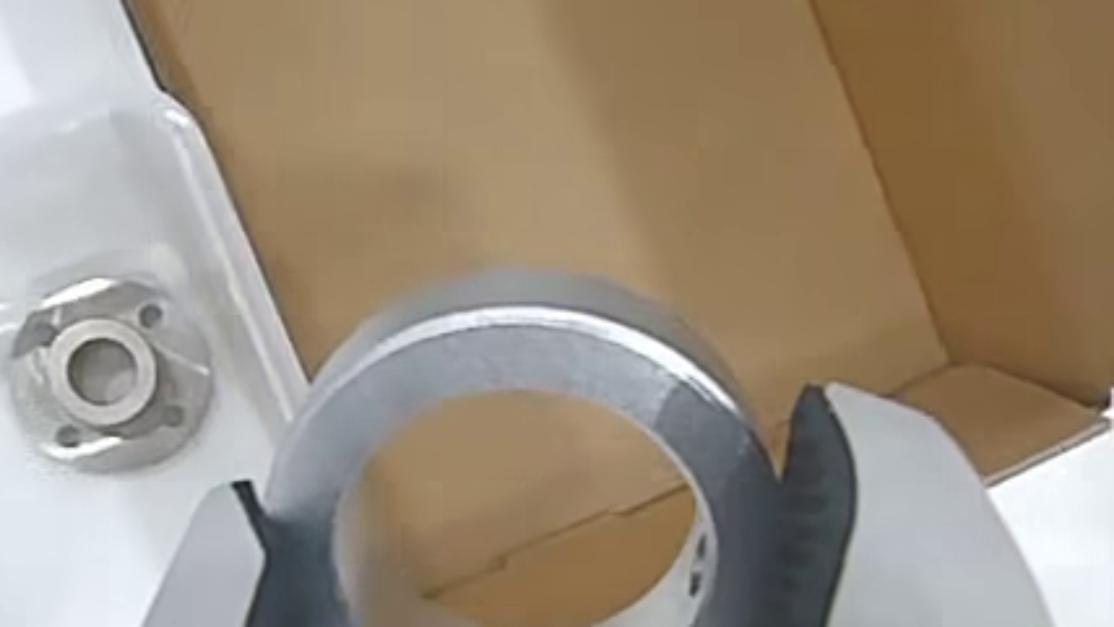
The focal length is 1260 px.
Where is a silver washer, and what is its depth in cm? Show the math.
Pixel: (105, 368)
Opposite edges: (9, 374), (212, 374)
Span in pixels = 212 − 9 = 203 px
Actual span ≈ 5.5 cm
Distance = focal length × actual span ÷ span in pixels = 1260 × 5.5 ÷ 203 = 34.1 cm
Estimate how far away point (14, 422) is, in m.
0.35
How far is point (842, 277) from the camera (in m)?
0.40
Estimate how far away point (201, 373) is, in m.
0.36
